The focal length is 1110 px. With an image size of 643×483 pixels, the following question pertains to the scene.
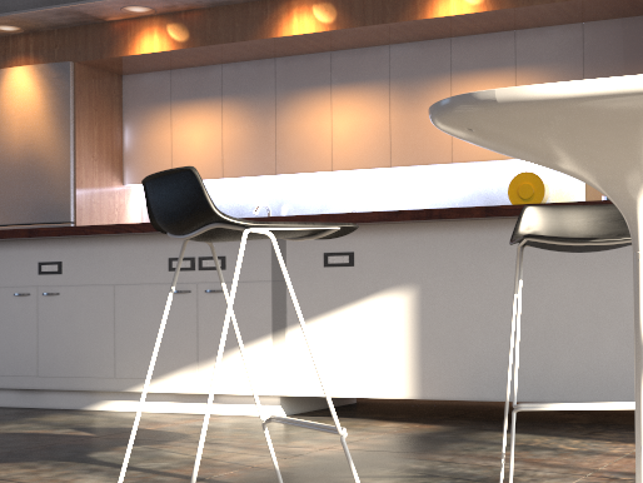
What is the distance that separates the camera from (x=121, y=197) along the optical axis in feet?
30.4

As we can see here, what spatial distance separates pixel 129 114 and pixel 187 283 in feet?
12.9

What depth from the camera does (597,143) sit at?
214 cm

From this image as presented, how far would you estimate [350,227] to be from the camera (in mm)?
2466

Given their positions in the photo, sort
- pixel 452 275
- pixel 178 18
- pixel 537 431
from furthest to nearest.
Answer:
pixel 178 18 > pixel 452 275 > pixel 537 431

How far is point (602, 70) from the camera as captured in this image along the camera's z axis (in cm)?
733

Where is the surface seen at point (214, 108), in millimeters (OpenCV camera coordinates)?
(-828, -1040, 8870)

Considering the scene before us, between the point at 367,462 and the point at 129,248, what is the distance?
8.08ft

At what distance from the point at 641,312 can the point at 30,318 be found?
14.6 ft

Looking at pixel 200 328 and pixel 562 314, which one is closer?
pixel 562 314

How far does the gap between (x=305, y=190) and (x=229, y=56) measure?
1.16m

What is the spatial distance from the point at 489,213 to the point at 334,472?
1606 millimetres

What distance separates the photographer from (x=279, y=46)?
826 cm

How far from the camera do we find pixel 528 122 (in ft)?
6.94

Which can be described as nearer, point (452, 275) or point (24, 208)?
point (452, 275)

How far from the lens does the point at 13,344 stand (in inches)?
244

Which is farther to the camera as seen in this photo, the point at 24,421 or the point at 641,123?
the point at 24,421

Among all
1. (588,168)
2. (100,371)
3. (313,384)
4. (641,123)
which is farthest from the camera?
(100,371)

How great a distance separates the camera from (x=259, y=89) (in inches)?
342

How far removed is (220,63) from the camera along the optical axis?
8.82 meters

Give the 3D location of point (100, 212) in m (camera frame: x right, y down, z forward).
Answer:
(-1.74, -0.23, 9.04)

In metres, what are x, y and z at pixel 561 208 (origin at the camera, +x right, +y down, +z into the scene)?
(0.70, -0.10, 3.22)

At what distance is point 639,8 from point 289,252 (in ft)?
10.4
